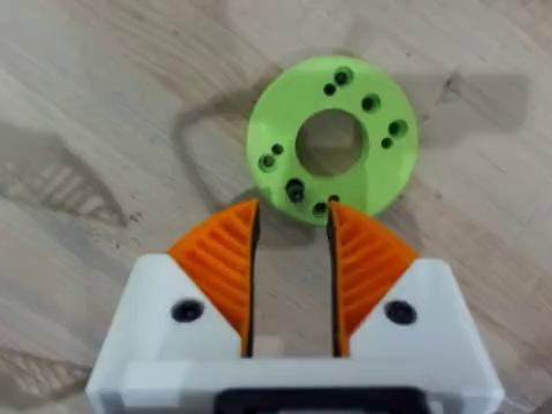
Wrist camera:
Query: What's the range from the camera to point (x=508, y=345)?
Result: 9.9 in
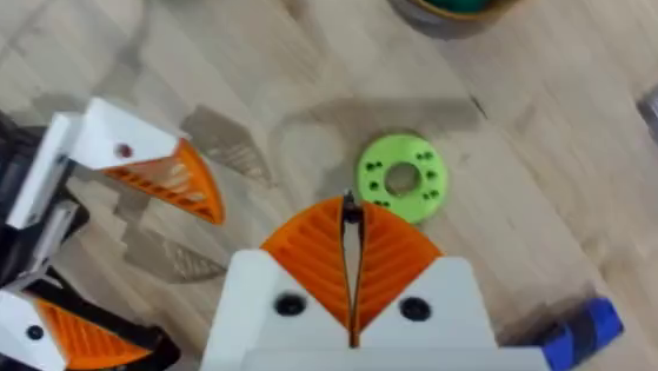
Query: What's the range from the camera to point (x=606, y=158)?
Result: 17.0 in
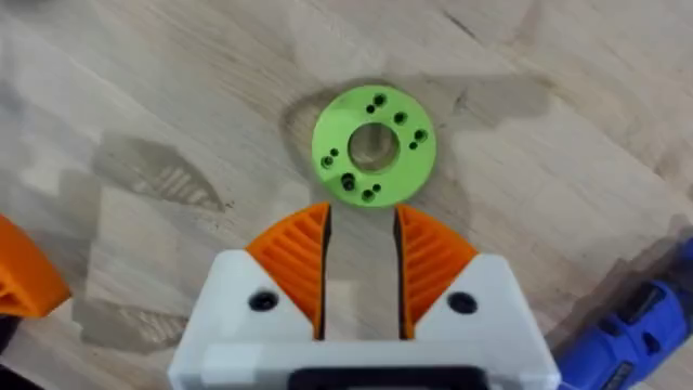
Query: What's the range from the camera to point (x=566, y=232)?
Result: 12.1 in
